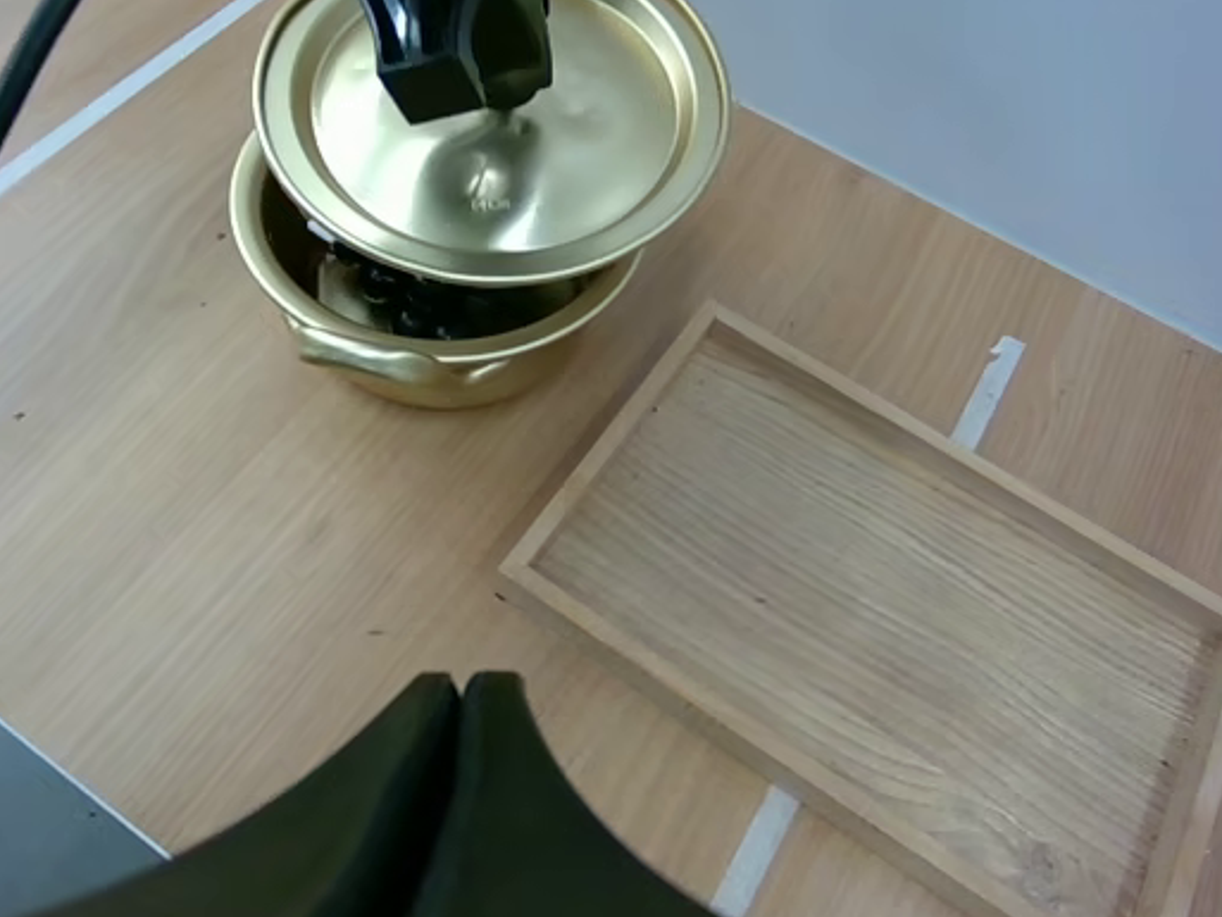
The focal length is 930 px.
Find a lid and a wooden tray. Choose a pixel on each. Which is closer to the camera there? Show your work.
Lid: pixel (546, 189), depth: about 32.1 cm
Wooden tray: pixel (984, 687), depth: about 35.7 cm
Comparison: 32.1 < 35.7
Answer: lid
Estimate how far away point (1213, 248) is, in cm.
42.3
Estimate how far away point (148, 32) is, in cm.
49.6
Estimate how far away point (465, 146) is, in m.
0.321
